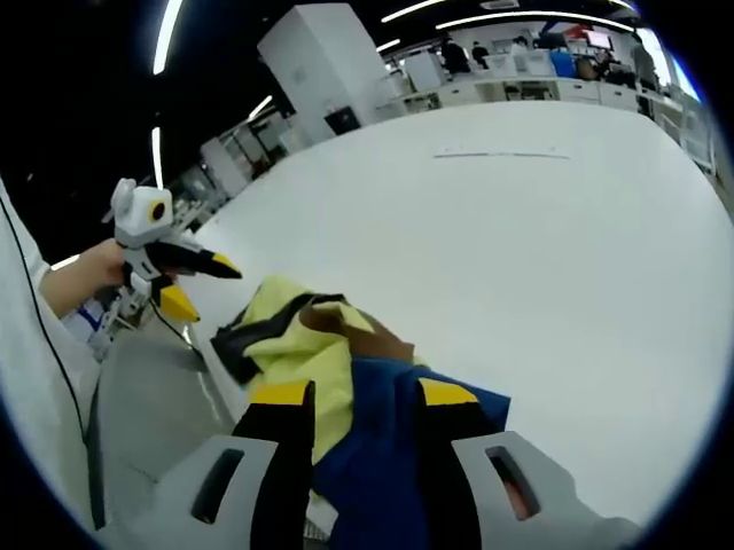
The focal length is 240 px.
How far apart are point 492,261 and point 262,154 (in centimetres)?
606.3

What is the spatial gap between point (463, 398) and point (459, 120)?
2.632 feet

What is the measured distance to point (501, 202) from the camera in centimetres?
27.0

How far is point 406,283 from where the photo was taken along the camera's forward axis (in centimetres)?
25.0

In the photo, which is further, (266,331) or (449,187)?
(449,187)

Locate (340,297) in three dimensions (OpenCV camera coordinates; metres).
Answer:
(-0.025, 0.024, 0.268)

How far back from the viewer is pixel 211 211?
4726 mm

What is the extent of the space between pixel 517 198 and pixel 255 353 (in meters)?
0.367

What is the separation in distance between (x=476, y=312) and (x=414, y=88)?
264.5 cm

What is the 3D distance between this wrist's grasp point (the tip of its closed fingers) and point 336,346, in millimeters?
79

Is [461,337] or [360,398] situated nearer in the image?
[360,398]

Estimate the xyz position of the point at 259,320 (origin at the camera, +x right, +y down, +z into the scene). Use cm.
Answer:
(-13.5, 5.9, 29.6)

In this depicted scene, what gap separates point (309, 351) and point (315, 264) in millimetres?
173

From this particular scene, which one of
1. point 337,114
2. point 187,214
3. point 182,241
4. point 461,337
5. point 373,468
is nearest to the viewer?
point 373,468

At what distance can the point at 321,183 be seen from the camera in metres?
0.665

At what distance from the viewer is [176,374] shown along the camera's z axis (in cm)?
26.9

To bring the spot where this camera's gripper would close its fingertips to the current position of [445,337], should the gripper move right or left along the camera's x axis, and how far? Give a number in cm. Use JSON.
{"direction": "right", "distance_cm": 5.6}

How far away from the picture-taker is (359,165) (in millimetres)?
639

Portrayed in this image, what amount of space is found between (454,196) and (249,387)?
1.212ft

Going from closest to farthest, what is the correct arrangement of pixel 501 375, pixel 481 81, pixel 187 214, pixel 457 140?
pixel 501 375, pixel 457 140, pixel 481 81, pixel 187 214

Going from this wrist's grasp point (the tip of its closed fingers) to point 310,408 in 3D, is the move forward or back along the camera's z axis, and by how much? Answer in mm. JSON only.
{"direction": "back", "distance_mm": 46}

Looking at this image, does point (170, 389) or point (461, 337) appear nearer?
point (461, 337)

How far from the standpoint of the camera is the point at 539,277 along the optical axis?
177 millimetres

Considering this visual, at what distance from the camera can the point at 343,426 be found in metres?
0.142

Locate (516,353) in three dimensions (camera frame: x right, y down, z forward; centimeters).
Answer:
(11.3, 5.8, 14.7)

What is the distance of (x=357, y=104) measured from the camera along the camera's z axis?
2.320m

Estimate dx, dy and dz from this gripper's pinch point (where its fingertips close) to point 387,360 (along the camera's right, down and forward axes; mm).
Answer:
(4, 0, 24)
